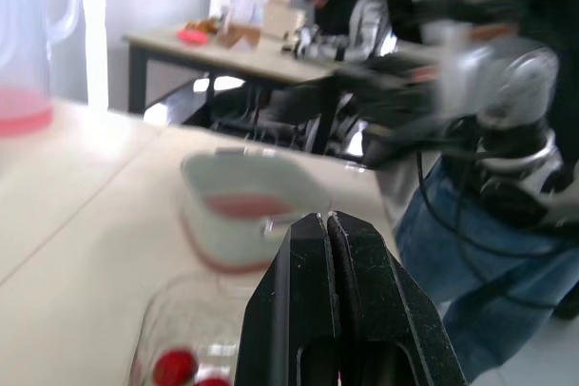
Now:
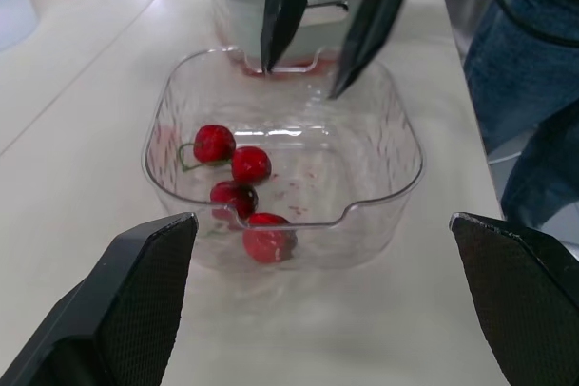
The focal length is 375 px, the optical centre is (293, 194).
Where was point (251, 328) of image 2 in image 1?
out of view
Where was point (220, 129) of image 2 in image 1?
[182, 358]
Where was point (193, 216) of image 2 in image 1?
on the gripper
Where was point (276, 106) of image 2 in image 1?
[237, 313]
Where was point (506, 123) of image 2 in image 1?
[434, 296]
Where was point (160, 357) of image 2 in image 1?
on the gripper
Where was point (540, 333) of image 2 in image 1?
on the gripper
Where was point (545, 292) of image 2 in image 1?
on the gripper
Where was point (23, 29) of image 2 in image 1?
out of view
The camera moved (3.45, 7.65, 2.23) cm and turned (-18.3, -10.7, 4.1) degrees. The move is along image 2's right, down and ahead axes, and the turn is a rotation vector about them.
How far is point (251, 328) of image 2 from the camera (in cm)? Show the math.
In image 1: out of view, so can't triangulate
Depth ≈ 20.6 cm
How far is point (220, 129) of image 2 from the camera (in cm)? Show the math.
In image 1: (182, 358)
Lens distortion: small
Corrected for the turn = (182, 358) rotated by (18.3, 10.7, -4.1) degrees = (268, 230)
Disparity in y = 230 - 129 = 101 px
Pixels from centre = 230 - 194 = 36 px
Depth = (focal length * move down - pixels from centre * move ahead) / disparity = (375 * 7.65 - 36 * 2.23) / 101 = (2868.75 - 80.28) / 101 = 2788.47 / 101 = 27.6 cm
